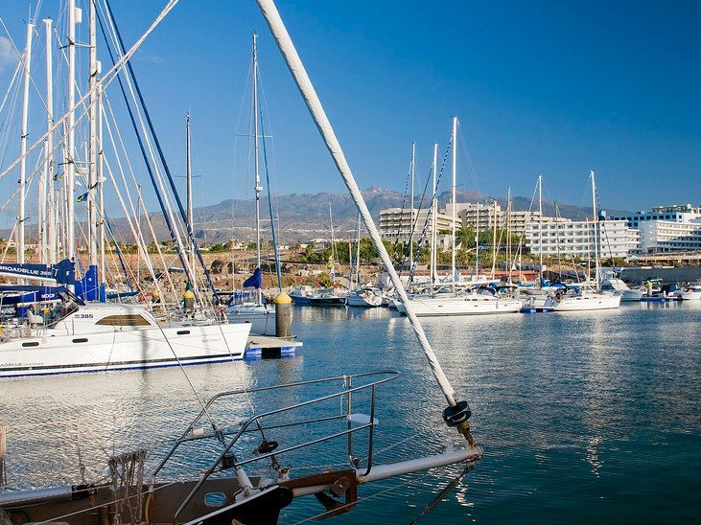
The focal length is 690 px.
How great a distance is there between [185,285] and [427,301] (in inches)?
904

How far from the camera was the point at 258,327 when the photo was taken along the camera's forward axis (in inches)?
1882

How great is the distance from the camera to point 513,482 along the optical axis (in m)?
12.9

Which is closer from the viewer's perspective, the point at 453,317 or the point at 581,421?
the point at 581,421

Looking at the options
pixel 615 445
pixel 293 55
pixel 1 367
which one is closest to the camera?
pixel 293 55

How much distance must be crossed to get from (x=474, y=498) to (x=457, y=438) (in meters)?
4.20

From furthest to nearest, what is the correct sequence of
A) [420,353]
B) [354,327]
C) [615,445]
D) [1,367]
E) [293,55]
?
1. [354,327]
2. [420,353]
3. [1,367]
4. [615,445]
5. [293,55]

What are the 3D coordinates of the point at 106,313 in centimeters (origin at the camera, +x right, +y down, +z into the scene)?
(-959, 204, 2751)

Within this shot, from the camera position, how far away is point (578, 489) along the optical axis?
12454 millimetres

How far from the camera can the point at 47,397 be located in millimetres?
23059

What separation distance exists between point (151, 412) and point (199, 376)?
640cm

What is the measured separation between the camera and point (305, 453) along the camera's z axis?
14.9 meters

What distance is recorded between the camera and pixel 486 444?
1573cm

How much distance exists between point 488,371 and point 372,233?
20.9 meters

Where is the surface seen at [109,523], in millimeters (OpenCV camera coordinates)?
(-2645, 2878, 7614)

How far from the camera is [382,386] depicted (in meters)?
23.8

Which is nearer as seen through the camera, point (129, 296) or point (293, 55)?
point (293, 55)

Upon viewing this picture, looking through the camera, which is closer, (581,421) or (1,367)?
(581,421)

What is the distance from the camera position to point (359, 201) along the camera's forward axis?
24.7ft

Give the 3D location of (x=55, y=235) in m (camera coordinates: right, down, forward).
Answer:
(-13.78, -1.26, 32.78)

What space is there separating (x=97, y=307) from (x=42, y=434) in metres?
10.4

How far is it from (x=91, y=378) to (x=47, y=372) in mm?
1928

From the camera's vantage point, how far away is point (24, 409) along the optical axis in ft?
69.2
